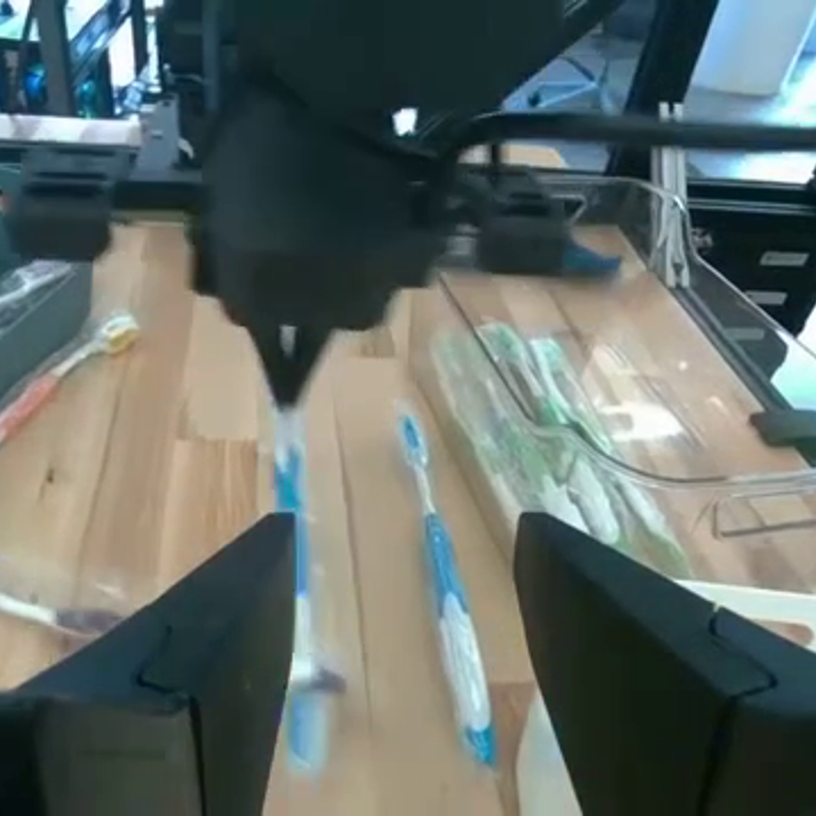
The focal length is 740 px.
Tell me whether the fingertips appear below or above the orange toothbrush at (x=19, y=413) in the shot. below
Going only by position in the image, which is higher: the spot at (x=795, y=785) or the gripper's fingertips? the gripper's fingertips
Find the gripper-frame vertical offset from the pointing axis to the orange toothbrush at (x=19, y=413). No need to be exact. down by 8 cm
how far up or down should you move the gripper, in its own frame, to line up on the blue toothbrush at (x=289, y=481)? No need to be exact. down by 11 cm
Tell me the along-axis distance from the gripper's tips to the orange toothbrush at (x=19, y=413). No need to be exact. roughly 27 cm
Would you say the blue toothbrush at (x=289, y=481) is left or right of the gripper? left
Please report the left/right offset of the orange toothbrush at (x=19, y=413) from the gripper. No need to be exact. left by 19 cm
